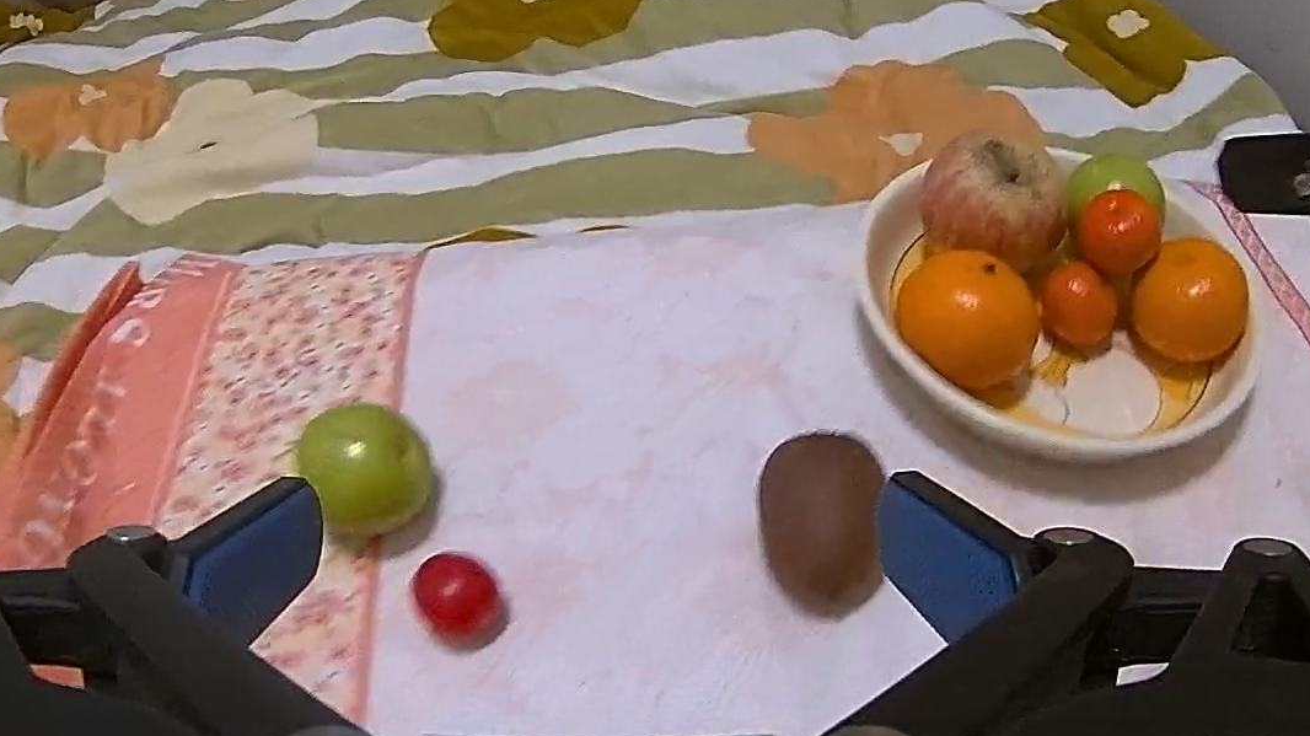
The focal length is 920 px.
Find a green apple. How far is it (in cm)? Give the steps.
Pixel: (365, 458)
Edge pixels: (334, 408), (399, 526)
Span in pixels = sqrt((399 - 334)^2 + (526 - 408)^2) = 135 px
Physical span ≈ 5.2 cm
Distance = focal length * physical span / span in pixels = 920 * 5.2 / 135 = 35.4 cm
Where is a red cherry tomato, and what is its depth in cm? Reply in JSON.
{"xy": [454, 592], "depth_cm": 30.7}
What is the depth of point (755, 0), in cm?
93.9
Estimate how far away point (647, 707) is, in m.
0.290
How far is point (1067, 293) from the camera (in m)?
0.364
